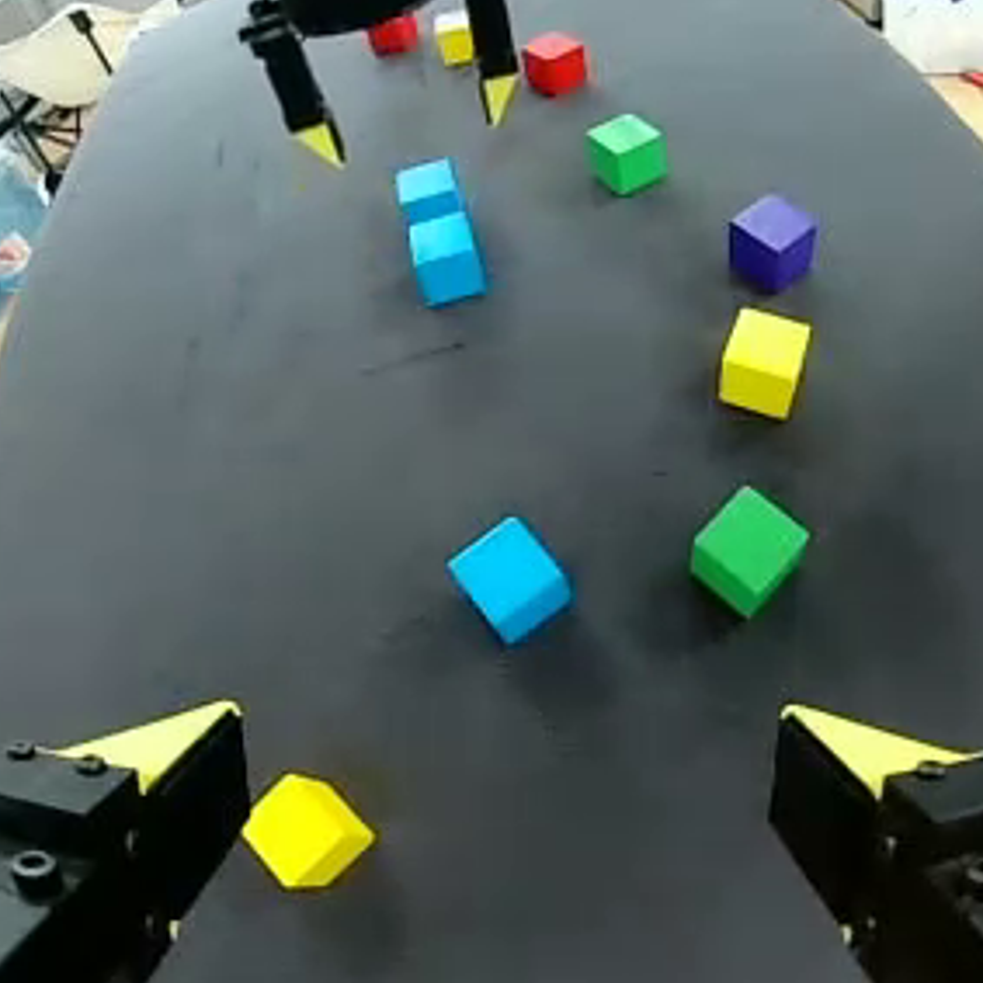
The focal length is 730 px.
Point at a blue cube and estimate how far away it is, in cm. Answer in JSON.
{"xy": [515, 581], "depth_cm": 25.4}
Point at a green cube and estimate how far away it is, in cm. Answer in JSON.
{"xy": [745, 554], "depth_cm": 24.2}
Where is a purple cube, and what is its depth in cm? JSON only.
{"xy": [769, 241], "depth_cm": 30.8}
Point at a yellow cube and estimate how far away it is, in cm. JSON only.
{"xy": [762, 366], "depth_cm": 27.7}
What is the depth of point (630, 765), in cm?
24.0
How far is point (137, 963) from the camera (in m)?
0.063
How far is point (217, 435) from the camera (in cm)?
35.4
